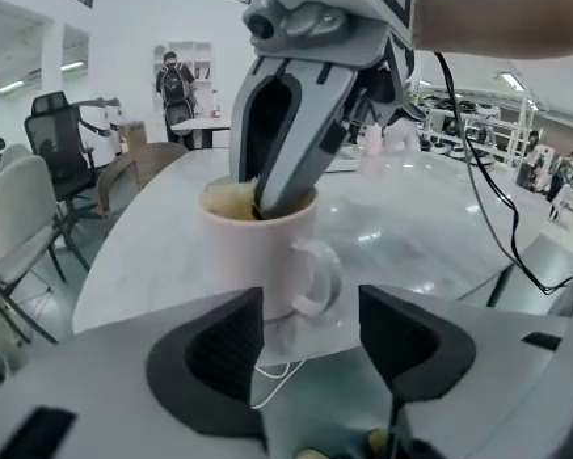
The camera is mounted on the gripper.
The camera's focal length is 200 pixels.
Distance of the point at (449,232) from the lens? Roughly 24.4 cm
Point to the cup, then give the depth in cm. (260,252), 12.1 cm
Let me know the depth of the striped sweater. Striped sweater not visible
